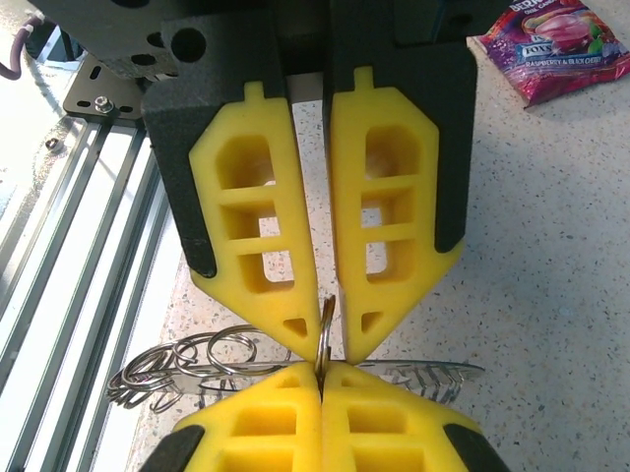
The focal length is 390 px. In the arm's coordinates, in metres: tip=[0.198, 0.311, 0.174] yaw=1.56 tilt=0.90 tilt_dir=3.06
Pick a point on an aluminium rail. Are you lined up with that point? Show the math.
Aluminium rail: pixel (78, 246)
Going straight down, the gripper lands at: (296, 406)
Error right in the image ≈ -0.158 m
Error up in the image ≈ 0.104 m
Image right, in the arm's axes = (cos(yaw), sin(yaw)) = (cos(1.56), sin(1.56)) = (0.011, 1.000)
Image up, in the arm's axes = (-sin(yaw), cos(yaw)) = (-1.000, 0.011)
Move = error right × image right + error up × image up = -0.158 × (0.011, 1.000) + 0.104 × (-1.000, 0.011) = (-0.106, -0.157) m
Goal = tip + move = (0.198, 0.311) + (-0.106, -0.157) = (0.092, 0.154) m
Length of the move = √((-0.106)² + (-0.157)²) = 0.189 m
Lined up (within 0.02 m)? 0.189 ≥ 0.02, so no
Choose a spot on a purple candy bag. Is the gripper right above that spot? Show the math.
Purple candy bag: pixel (556, 44)
Going straight down, the gripper lands at: (296, 406)
Error right in the image ≈ 0.232 m
Error up in the image ≈ 0.304 m
Image right, in the arm's axes = (cos(yaw), sin(yaw)) = (cos(1.56), sin(1.56)) = (0.011, 1.000)
Image up, in the arm's axes = (-sin(yaw), cos(yaw)) = (-1.000, 0.011)
Move = error right × image right + error up × image up = 0.232 × (0.011, 1.000) + 0.304 × (-1.000, 0.011) = (-0.301, 0.235) m
Goal = tip + move = (0.198, 0.311) + (-0.301, 0.235) = (-0.103, 0.546) m
Length of the move = √((-0.301)² + 0.235²) = 0.382 m
Lined up (within 0.02 m)? 0.382 ≥ 0.02, so no
